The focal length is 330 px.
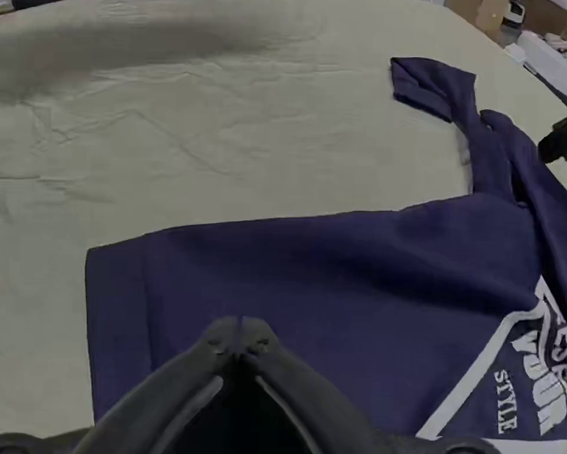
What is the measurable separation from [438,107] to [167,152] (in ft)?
1.28

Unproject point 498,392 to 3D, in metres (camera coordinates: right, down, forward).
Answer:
(0.187, 0.146, 0.232)

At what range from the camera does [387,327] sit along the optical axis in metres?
0.24

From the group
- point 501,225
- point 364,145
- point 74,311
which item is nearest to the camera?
point 74,311

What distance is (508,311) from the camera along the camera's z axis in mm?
262

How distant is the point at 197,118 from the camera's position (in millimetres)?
379

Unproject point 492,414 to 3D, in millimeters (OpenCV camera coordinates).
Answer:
(177, 160, 221)

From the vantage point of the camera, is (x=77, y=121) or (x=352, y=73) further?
(x=352, y=73)

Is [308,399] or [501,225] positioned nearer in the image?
[308,399]

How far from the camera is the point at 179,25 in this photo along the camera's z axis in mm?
539

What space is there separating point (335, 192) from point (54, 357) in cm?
29.9

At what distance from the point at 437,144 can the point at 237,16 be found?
47.4 cm

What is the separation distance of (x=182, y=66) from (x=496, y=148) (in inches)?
18.17

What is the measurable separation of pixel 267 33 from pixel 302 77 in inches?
6.69

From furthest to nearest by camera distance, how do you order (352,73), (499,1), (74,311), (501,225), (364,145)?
(499,1)
(352,73)
(364,145)
(501,225)
(74,311)

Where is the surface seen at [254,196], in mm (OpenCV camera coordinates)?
(-28, -30, 324)

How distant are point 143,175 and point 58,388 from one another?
0.22m

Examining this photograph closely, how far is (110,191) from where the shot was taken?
0.30m

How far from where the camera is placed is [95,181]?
1.000 feet

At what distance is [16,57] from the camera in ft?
1.43

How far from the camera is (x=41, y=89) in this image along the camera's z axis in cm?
38.3

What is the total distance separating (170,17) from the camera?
560 millimetres

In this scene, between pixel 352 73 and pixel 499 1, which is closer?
pixel 352 73
